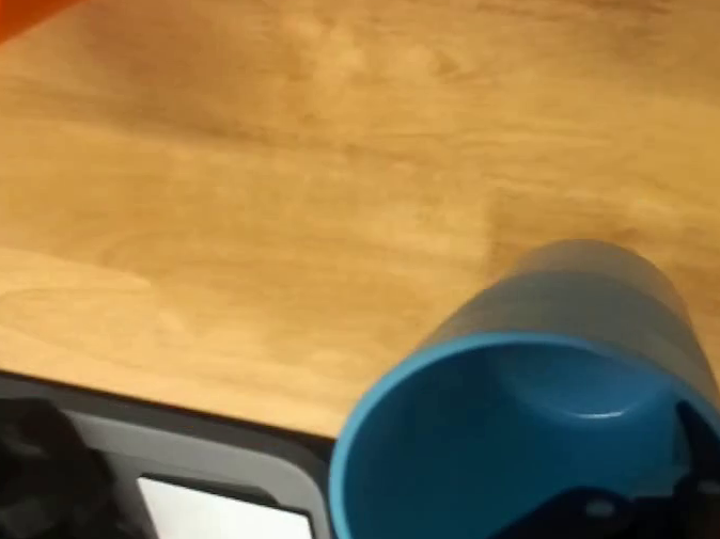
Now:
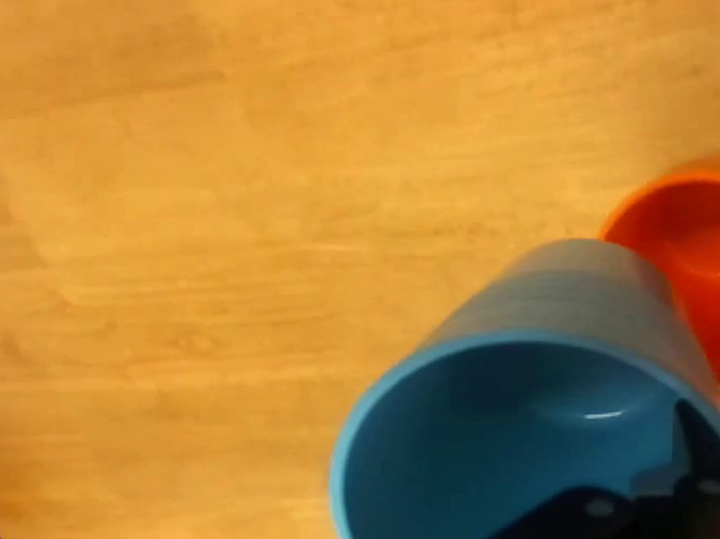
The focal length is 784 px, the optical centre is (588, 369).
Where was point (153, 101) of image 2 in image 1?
out of view
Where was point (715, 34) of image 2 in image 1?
out of view
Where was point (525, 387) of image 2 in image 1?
moved
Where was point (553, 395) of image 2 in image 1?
moved
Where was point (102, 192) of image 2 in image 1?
out of view
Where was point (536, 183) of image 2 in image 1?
out of view
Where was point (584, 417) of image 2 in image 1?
moved
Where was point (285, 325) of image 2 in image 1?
out of view
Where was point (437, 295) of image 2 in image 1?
out of view
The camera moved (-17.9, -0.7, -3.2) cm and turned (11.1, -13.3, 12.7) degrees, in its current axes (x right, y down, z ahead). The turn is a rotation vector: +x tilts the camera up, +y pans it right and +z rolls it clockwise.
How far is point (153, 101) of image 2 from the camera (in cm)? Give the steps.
Same point in image 1: out of view, so can't triangulate
Depth by eye: about 37.2 cm
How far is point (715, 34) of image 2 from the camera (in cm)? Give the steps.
Same point in image 1: out of view, so can't triangulate
Depth by eye: about 30.3 cm
